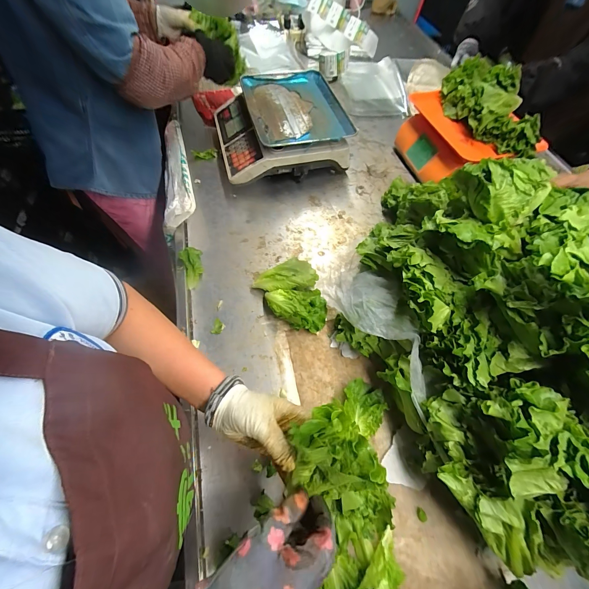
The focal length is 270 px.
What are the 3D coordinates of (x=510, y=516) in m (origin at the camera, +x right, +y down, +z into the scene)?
(0.239, 0.245, 0.296)

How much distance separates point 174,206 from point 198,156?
0.828ft

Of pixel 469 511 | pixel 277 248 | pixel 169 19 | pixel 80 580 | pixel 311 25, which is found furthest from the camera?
pixel 311 25

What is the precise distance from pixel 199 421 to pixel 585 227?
55.3 cm

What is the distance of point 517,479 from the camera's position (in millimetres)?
279

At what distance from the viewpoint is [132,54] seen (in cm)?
47.6

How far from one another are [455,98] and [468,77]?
0.05 m

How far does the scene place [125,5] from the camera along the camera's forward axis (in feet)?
1.50

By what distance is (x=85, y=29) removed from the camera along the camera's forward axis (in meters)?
0.42

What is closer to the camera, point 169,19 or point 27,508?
point 27,508

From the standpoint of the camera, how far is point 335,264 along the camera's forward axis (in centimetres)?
58.7

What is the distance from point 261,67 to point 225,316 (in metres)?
1.04

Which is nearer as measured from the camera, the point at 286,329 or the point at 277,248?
the point at 286,329

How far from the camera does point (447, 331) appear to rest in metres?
0.36

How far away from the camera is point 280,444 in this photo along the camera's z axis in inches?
11.04

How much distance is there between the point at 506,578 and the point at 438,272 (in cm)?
41.4

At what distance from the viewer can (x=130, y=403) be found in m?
0.22

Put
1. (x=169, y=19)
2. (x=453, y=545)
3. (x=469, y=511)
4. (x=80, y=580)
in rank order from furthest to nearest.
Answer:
(x=169, y=19) > (x=453, y=545) > (x=469, y=511) > (x=80, y=580)

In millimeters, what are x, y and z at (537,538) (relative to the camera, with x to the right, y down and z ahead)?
(266, 267, 293)

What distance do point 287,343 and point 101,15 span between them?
0.61m

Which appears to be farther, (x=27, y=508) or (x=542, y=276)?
(x=542, y=276)

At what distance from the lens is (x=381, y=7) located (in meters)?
1.46

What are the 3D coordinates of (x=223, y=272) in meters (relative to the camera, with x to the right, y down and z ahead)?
(-0.152, -0.046, 0.574)
